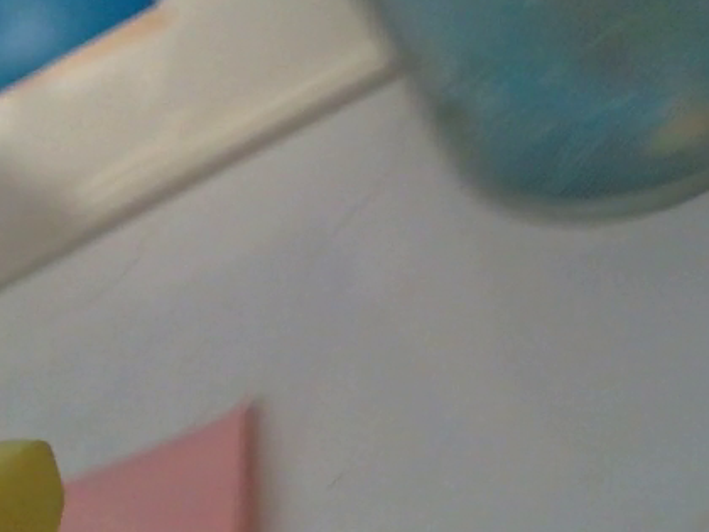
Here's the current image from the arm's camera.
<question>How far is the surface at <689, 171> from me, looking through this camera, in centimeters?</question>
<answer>32 cm or so.</answer>
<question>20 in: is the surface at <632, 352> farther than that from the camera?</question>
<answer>No.</answer>
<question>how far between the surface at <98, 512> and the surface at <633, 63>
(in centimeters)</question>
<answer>The distance is about 36 cm.</answer>
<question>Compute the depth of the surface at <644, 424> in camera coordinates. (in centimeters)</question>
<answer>The surface at <644, 424> sits about 28 cm away.</answer>
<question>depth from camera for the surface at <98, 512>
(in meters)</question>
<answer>The camera is 0.38 m from the surface at <98, 512>.</answer>
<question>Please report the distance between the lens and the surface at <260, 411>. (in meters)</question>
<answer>Approximately 0.38 m.</answer>
